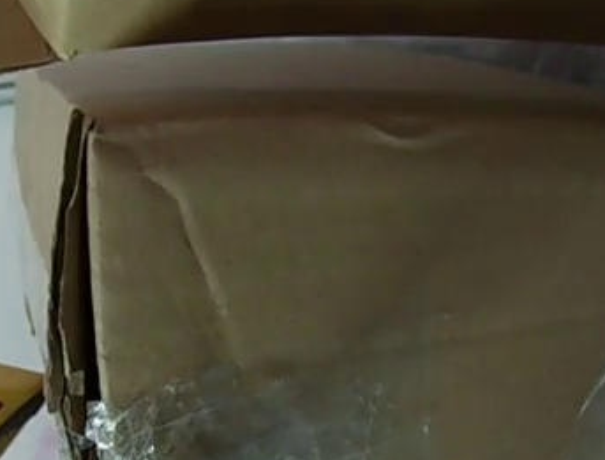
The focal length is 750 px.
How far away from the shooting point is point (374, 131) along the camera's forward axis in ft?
0.382

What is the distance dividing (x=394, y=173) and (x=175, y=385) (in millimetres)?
48

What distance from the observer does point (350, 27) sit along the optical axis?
149mm

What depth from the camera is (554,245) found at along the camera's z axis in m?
0.138

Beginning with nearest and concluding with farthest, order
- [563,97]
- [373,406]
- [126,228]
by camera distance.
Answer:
1. [126,228]
2. [373,406]
3. [563,97]

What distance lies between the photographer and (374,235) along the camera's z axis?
119 millimetres

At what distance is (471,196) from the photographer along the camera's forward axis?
0.410 feet

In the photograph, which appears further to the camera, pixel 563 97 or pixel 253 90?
pixel 563 97

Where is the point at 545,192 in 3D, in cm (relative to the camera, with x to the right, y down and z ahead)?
(4.5, -0.8, 13.3)

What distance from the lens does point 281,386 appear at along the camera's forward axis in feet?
0.397

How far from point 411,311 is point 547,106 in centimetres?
5.2

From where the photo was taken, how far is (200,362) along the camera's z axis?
114 millimetres

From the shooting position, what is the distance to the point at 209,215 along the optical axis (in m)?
0.108

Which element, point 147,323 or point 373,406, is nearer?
point 147,323

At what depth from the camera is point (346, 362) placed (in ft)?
0.409

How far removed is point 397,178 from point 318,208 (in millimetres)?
14

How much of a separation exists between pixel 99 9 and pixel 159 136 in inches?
1.33

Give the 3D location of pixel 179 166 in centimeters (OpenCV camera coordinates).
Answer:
(-1.7, -0.9, 10.4)

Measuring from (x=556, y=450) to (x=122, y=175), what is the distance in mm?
119

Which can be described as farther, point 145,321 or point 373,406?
point 373,406

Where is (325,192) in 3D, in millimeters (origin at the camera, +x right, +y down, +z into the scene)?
(3, -6, 114)

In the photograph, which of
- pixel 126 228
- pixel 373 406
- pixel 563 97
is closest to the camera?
pixel 126 228
